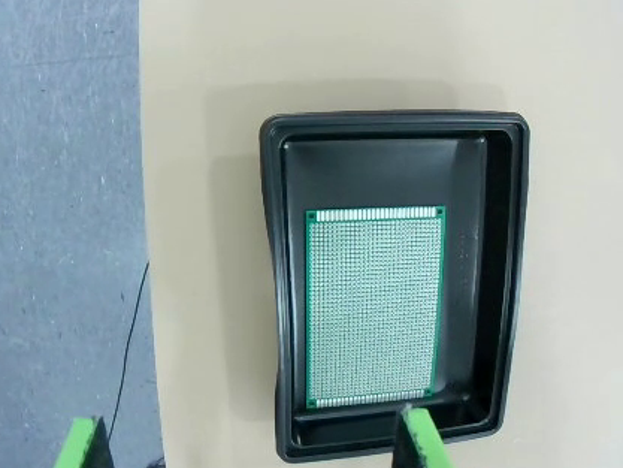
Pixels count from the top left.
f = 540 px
Need the camera-distance difference: the surface at (47, 347) minus the surface at (360, 138). Use metres.
0.916 meters

How much distance lies between the surface at (47, 347) and the tray seen at (505, 268), point to point (metres)?
1.202 meters

Need depth of the tray seen at (505, 268) from the camera. Use metres.
0.287 meters

I need to know which is nearer the camera, the surface at (5, 6) or the surface at (399, 21).
the surface at (399, 21)

what's the real distance the surface at (0, 301) to the surface at (392, 150)
Use metres.
1.184 meters

What's the camera's distance to the surface at (392, 150) (metres)?
0.282 meters

